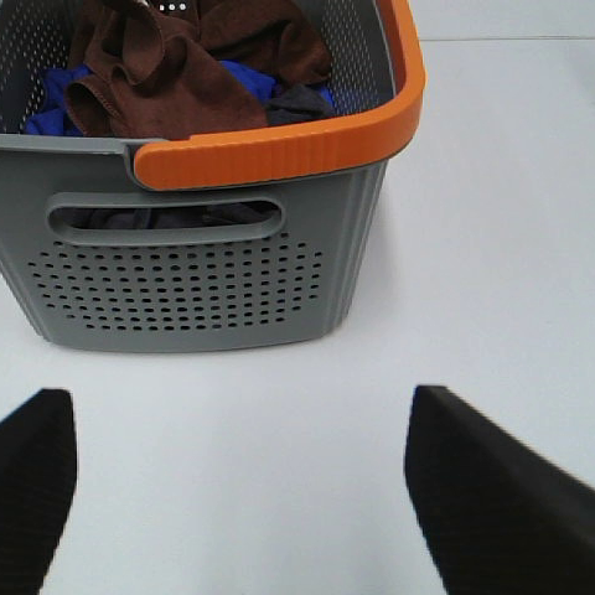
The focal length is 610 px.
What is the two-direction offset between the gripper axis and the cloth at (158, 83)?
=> left by 5.2 cm, up by 4.2 cm
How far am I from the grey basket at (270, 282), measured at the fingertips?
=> 24.2 cm
